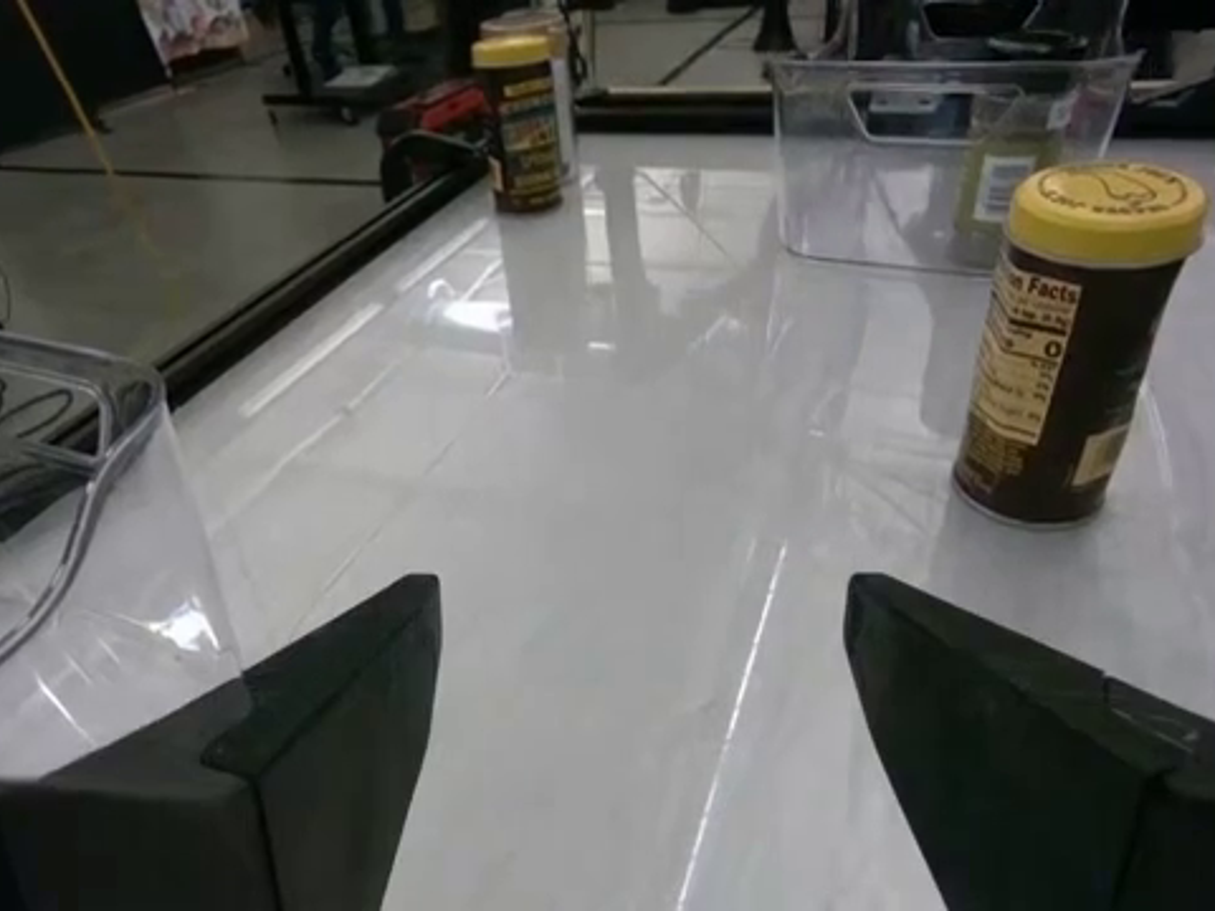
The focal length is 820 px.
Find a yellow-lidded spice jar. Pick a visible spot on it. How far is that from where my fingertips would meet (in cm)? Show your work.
Where the fingertips would meet: pixel (647, 608), depth ≈ 11.0 cm
Yellow-lidded spice jar: pixel (1107, 216), depth ≈ 21.8 cm
Ahead = object depth - fingertip depth = 21.8 - 11.0 = 10.8 cm
Right of the fingertips ≈ 13.4 cm
Down from the fingertips ≈ -8.6 cm
Distance = √(ahead² + right² + down²) = √(10.8² + 13.4² + (-8.6)²) = 19.2 cm
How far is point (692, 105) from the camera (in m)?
0.73
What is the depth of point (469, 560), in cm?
29.4
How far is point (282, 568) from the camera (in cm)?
30.1
